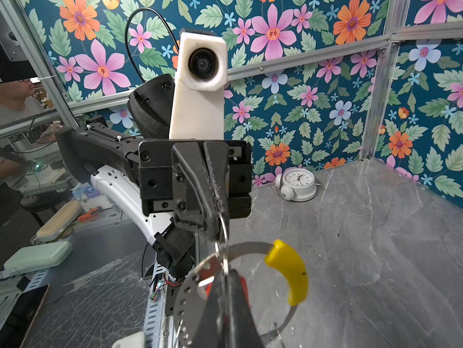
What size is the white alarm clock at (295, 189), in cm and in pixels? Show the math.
Real span ~ 11.8 cm
Endpoints: (295, 168), (295, 201)
Apparent span = 201 - 168 = 33 px
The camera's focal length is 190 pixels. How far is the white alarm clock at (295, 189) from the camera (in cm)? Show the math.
Depth = focal length * real span / apparent span = 190 * 11.8 / 33 = 67.9 cm
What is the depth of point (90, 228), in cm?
71.0
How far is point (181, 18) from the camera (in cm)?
54.1
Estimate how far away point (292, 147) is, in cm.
78.0
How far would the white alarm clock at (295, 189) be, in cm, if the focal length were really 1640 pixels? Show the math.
Depth = focal length * real span / apparent span = 1640 * 11.8 / 33 = 586.4 cm
